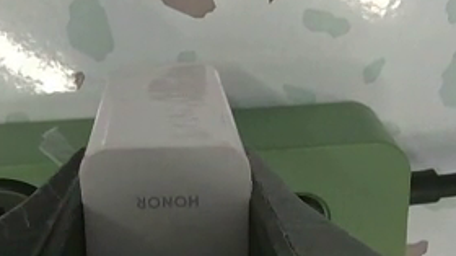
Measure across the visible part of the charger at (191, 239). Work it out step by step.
Actual size ≈ 2.8 cm
Endpoints: (87, 243), (248, 237)
Size in the image = √((248 - 87)² + (243 - 237)²) = 161 px
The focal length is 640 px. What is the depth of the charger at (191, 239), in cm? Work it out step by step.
Distance = focal length · actual size / size in the image = 640 · 2.8 / 161 = 11.1 cm
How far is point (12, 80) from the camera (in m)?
0.190
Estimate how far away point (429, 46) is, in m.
0.190
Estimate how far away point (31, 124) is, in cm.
19.3
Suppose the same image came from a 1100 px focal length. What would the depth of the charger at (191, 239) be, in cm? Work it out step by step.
Distance = focal length · actual size / size in the image = 1100 · 2.8 / 161 = 19.1 cm
